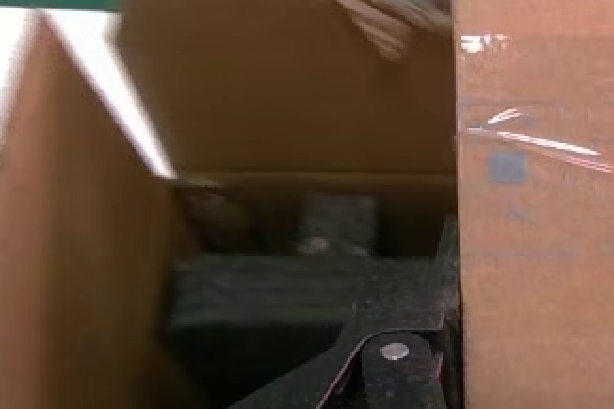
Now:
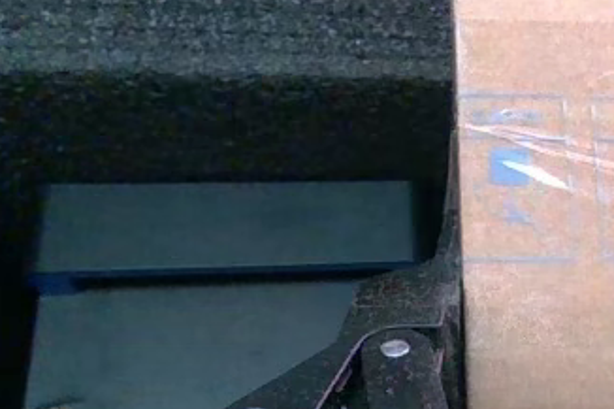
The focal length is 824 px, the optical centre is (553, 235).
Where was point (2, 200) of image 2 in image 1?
[251, 383]
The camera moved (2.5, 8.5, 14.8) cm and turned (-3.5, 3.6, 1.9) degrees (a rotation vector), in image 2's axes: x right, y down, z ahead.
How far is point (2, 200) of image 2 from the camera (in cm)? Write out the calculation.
Match in image 1: (251, 383)
Lens distortion: small
Without the rotation = (251, 383) rotated by (3.5, -3.6, -1.9) degrees = (198, 346)
Shift in x = 198 − 2 = 196 px
Pixels from centre = 198 − 553 = -355 px
Depth = (focal length × move right − pixels from centre × move ahead) ÷ shift = (824 × 2.5 − (-355) × 14.8) ÷ 196 = (2060 − (-5254)) ÷ 196 = 7314 ÷ 196 = 37.3 cm
